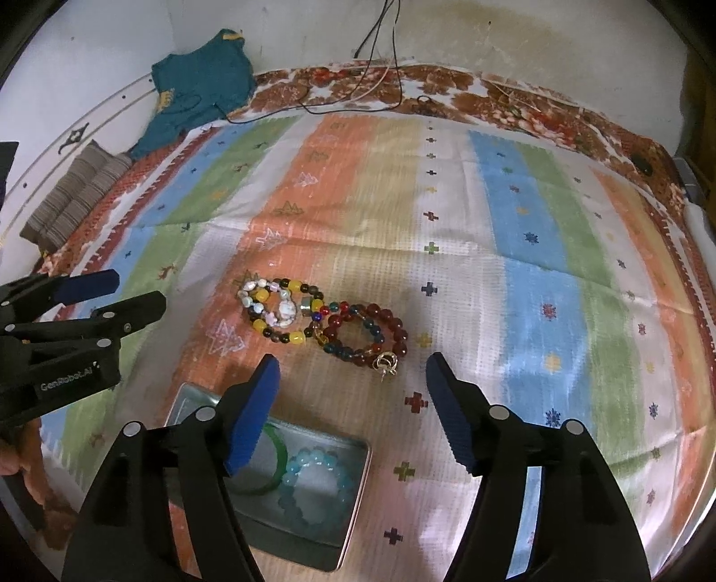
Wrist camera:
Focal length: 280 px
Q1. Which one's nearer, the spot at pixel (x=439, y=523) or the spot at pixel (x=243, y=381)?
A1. the spot at pixel (x=439, y=523)

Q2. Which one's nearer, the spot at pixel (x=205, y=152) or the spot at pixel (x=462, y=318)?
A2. the spot at pixel (x=462, y=318)

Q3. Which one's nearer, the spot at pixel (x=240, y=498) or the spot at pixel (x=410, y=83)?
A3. the spot at pixel (x=240, y=498)

